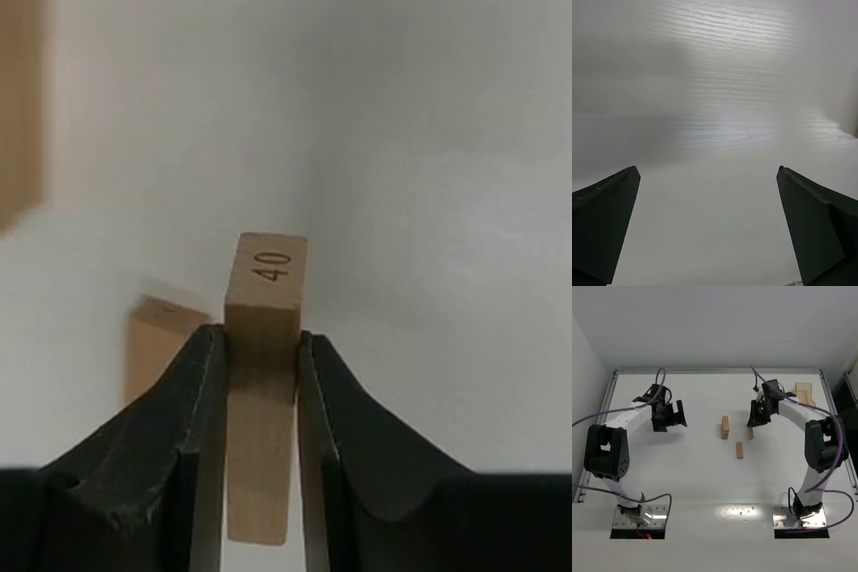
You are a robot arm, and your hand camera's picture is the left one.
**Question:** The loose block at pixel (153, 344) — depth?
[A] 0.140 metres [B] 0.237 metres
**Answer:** B

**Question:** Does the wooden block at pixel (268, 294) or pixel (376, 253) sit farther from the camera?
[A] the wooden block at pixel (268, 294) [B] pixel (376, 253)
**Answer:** B

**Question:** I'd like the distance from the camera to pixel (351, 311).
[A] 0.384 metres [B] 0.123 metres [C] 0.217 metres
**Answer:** C

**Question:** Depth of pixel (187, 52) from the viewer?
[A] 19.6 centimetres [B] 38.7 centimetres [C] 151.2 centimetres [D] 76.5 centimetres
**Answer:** A

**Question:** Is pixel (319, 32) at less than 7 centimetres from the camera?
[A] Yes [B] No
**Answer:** B

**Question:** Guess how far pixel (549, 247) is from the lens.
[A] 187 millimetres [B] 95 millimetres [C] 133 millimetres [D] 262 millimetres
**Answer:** A

